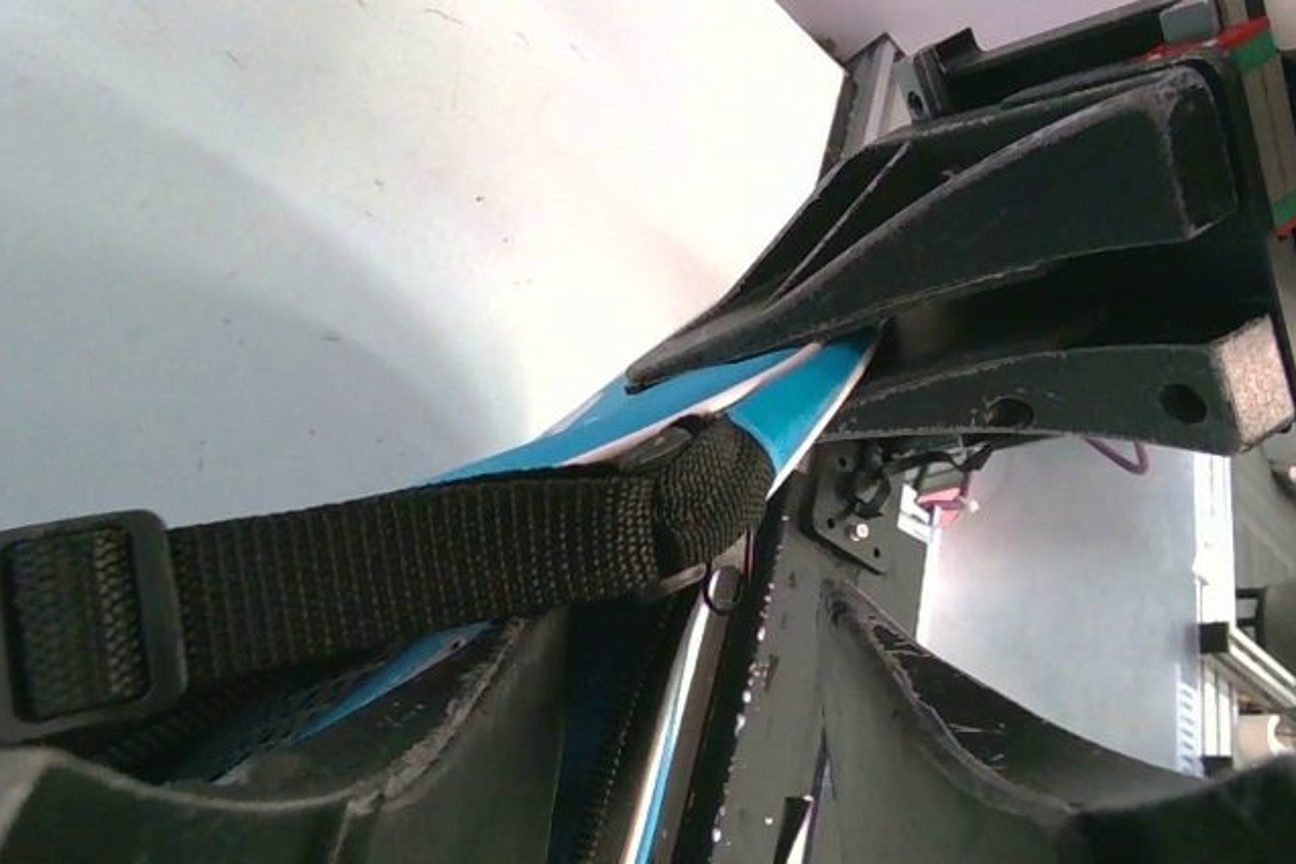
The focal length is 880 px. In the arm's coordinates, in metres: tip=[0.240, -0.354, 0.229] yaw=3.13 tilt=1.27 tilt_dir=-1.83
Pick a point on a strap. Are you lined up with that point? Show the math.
Strap: pixel (106, 619)
Going straight down, the gripper lands at: (692, 595)
Error right in the image ≈ -0.083 m
Error up in the image ≈ -0.011 m
Image right, in the arm's axes = (cos(yaw), sin(yaw)) = (cos(3.13), sin(3.13)) = (-1.000, 0.012)
Image up, in the arm's axes = (-sin(yaw), cos(yaw)) = (-0.012, -1.000)
Move = error right · image right + error up · image up = -0.083 · (-1.000, 0.012) + (-0.011) · (-0.012, -1.000) = (0.083, 0.010) m
Goal = tip + move = (0.240, -0.354) + (0.083, 0.010) = (0.323, -0.344) m
Length of the move = √(0.083² + 0.010²) = 0.084 m
Lined up (within 0.02 m)? 0.084 ≥ 0.02, so no
